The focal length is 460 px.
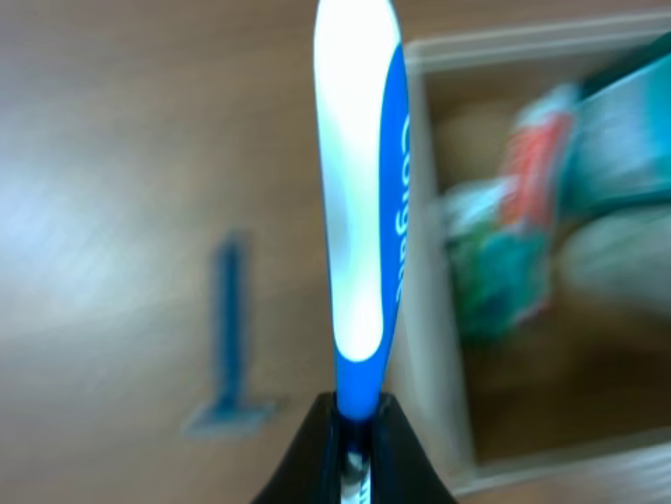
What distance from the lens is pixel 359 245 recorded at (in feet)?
0.221

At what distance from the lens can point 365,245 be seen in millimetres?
67

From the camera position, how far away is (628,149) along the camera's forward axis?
0.220 metres

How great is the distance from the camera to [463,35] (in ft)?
0.927

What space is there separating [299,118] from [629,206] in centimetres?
19.4

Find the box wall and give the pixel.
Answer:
(432, 322)

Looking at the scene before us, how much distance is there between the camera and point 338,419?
80mm

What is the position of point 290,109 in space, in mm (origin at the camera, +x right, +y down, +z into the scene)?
(-27, -87, 280)

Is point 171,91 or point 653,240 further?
point 171,91

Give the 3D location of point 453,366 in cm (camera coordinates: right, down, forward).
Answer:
(7.4, 7.1, 27.8)

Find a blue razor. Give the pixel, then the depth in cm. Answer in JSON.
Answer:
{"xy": [232, 343], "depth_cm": 28.4}

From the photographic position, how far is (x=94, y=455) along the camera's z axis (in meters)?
0.282

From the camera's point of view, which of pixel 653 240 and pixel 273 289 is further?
pixel 273 289

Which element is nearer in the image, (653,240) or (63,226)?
(653,240)

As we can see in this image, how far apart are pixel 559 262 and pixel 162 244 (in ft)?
0.806

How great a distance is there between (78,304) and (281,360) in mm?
126

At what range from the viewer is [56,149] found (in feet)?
0.904

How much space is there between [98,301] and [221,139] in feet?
0.402

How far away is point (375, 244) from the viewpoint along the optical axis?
0.067 meters
